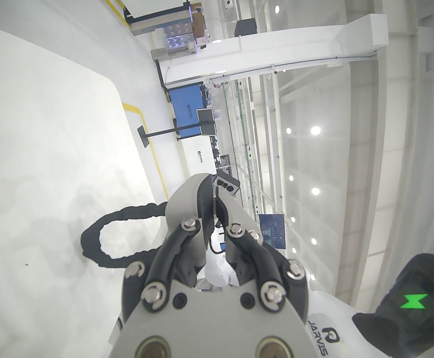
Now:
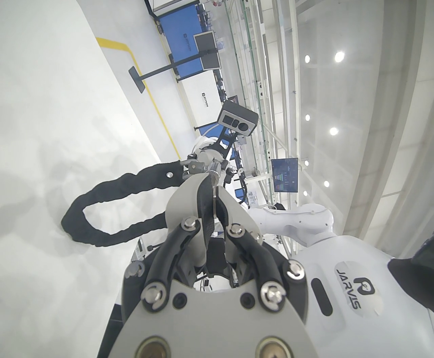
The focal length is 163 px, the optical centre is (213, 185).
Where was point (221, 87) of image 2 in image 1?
[215, 147]
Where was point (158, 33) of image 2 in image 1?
[166, 101]
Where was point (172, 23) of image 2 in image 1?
[179, 95]
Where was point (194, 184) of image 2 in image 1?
moved
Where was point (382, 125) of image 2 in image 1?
[358, 187]
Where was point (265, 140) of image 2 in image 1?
[253, 195]
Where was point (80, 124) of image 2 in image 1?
[105, 181]
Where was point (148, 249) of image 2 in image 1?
hidden
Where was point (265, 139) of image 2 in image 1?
[253, 195]
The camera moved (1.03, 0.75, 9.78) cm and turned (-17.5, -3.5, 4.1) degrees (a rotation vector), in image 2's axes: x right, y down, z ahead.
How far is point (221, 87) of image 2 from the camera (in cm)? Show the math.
In image 1: (215, 147)
Lens distortion: small
With the camera's turn undone = (215, 147) rotated by (17.5, 3.5, -4.1) degrees = (221, 88)
Shift in y = 88 - 87 = 1 px, too small to triangulate
Estimated depth ≈ 409.6 cm
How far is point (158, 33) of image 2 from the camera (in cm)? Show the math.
In image 1: (166, 101)
Lens distortion: too large to triangulate
Estimated depth ≈ 334.6 cm
